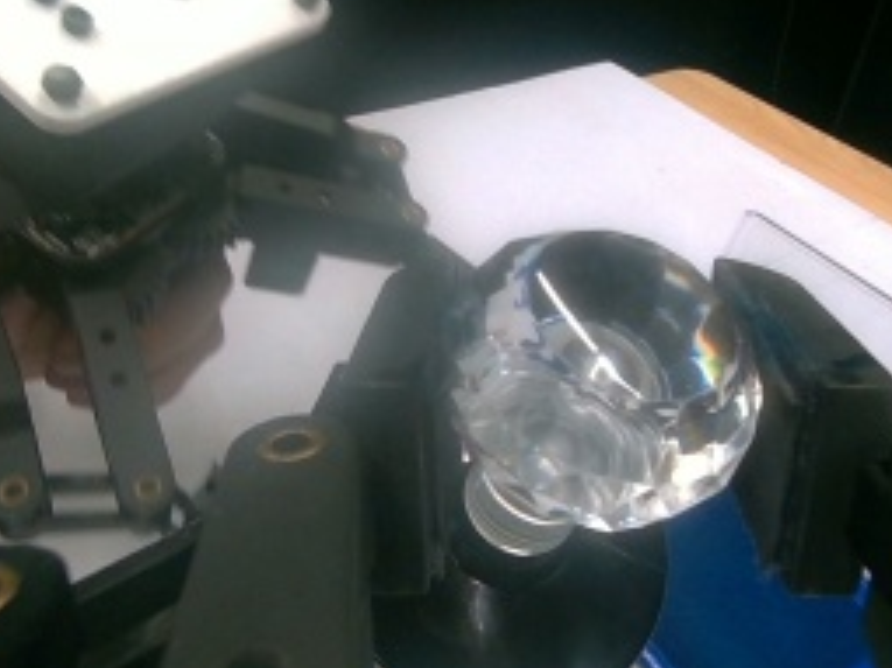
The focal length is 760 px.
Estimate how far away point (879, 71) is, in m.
1.524
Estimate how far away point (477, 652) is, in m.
0.105
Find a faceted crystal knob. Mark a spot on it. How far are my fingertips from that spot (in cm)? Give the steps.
Where the fingertips would meet: at (583, 344), depth ≈ 11.2 cm
Faceted crystal knob: at (603, 396), depth ≈ 8.4 cm
Ahead = object depth - fingertip depth = 8.4 - 11.2 = -2.8 cm
Right of the fingertips ≈ 0.0 cm
Down from the fingertips ≈ 0.4 cm
Total distance = √(ahead² + right² + down²) = √((-2.8)² + 0.0² + 0.4²) = 2.8 cm
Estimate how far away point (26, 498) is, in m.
0.149
